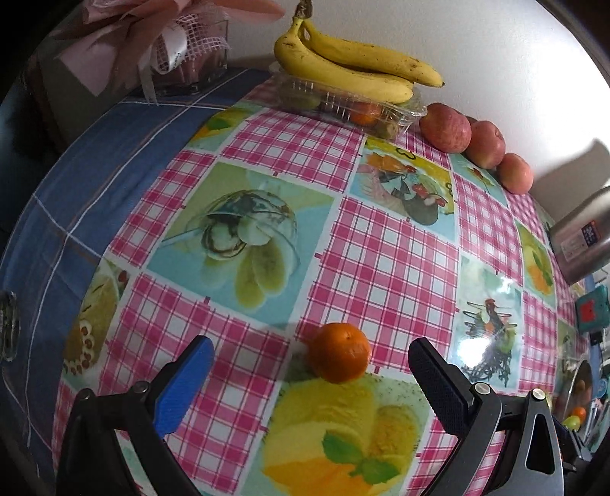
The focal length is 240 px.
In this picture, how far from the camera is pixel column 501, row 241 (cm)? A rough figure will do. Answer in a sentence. The estimated depth of pixel column 501, row 241 from the camera is 21 cm.
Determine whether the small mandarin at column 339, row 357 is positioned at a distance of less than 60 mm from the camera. no
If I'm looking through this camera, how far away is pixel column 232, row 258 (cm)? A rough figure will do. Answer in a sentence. Relative to the camera, pixel column 232, row 258 sits at a depth of 16 cm.
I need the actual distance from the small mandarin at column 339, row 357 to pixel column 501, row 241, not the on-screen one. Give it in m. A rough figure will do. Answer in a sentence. distance from the small mandarin at column 339, row 357 to pixel column 501, row 241 is roughly 0.25 m
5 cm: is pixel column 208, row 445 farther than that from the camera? yes
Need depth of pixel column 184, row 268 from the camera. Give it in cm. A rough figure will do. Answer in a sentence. The camera is separated from pixel column 184, row 268 by 15 cm.
